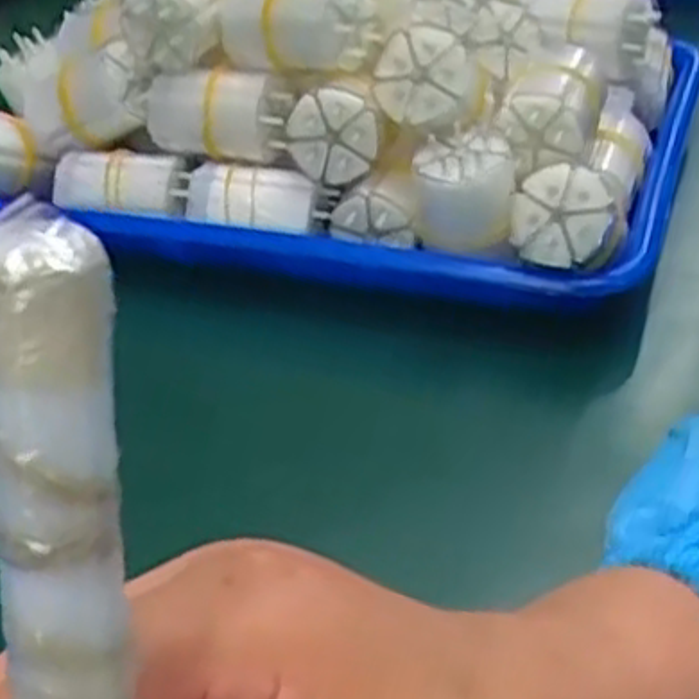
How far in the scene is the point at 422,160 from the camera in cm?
45.6

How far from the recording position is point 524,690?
194 millimetres

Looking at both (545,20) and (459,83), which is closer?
(459,83)

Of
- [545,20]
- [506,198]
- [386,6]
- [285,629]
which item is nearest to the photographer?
[285,629]

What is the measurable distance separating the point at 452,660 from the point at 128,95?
0.380m

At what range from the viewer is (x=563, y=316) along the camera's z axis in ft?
1.499

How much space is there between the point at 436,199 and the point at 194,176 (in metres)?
0.119

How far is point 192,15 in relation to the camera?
0.484 metres

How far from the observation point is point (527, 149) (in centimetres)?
46.9

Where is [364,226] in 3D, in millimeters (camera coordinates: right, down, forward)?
(6, -50, 477)

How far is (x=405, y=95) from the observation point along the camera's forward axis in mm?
458

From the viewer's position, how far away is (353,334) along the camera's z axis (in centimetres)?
49.8

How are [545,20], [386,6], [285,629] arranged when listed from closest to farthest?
[285,629] < [386,6] < [545,20]

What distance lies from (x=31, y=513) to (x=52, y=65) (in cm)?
43.9

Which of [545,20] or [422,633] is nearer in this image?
[422,633]

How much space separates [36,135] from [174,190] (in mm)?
77

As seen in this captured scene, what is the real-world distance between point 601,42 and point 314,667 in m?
0.432

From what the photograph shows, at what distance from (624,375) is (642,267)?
0.053 meters

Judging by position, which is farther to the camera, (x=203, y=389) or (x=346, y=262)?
(x=203, y=389)

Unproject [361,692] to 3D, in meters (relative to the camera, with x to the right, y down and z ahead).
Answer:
(0.002, 0.055, 0.176)

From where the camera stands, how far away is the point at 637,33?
0.544 m

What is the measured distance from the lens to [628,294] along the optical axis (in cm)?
44.3

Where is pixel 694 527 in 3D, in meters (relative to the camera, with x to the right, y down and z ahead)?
(0.079, 0.041, 0.259)
